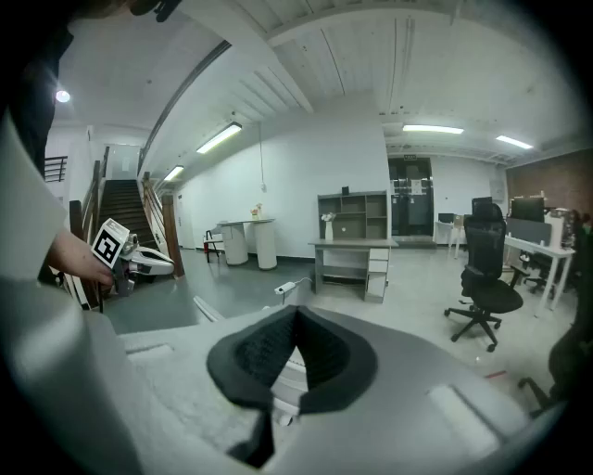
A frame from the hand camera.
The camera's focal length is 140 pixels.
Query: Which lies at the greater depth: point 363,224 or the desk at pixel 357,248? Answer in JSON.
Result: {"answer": "point 363,224"}
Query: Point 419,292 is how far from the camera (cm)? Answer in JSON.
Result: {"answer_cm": 148}
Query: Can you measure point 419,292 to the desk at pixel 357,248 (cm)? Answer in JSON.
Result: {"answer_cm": 119}
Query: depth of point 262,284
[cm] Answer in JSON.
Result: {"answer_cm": 166}
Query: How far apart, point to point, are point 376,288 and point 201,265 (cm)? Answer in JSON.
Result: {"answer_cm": 295}
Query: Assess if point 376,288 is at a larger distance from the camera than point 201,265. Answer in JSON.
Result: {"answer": false}
